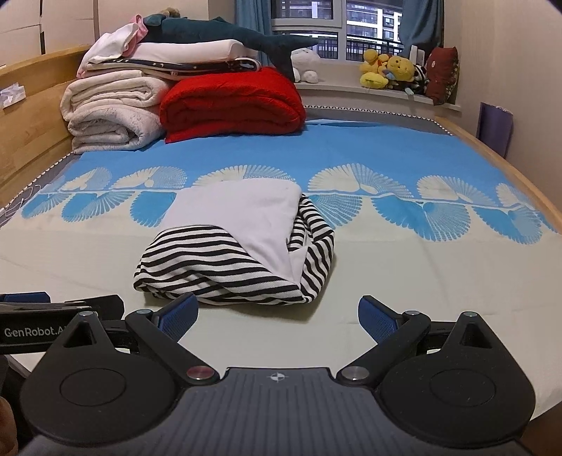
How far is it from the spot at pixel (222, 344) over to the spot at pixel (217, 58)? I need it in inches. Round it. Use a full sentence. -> Going straight from the spot at pixel (222, 344) to the spot at pixel (217, 58) covers 41 inches.
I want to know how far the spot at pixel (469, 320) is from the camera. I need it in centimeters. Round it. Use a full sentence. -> The range from the camera to the spot at pixel (469, 320) is 7 centimeters.
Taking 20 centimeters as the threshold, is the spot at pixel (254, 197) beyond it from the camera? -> yes
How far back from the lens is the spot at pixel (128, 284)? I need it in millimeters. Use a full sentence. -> The z-distance from the camera to the spot at pixel (128, 284) is 415 millimeters.
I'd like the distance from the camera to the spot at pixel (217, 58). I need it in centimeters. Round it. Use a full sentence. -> The depth of the spot at pixel (217, 58) is 87 centimeters.
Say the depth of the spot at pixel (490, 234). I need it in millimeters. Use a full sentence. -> Seen from the camera, the spot at pixel (490, 234) lies at a depth of 500 millimeters.
